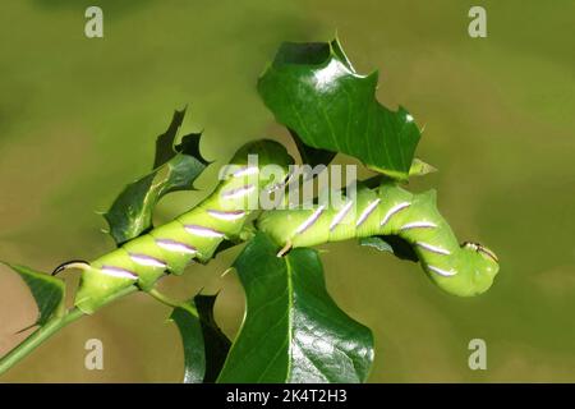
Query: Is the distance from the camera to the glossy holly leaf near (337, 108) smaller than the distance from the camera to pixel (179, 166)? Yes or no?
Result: Yes.
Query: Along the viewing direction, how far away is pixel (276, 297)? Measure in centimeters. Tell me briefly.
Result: Approximately 30 cm.
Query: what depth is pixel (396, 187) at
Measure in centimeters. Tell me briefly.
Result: It's 34 cm away.
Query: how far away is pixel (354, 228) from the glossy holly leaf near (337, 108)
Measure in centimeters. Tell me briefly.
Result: Roughly 6 cm in a straight line.
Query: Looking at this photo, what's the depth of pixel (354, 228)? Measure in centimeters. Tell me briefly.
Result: Its depth is about 33 cm.
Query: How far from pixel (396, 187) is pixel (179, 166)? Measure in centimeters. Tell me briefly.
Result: It's about 7 cm.
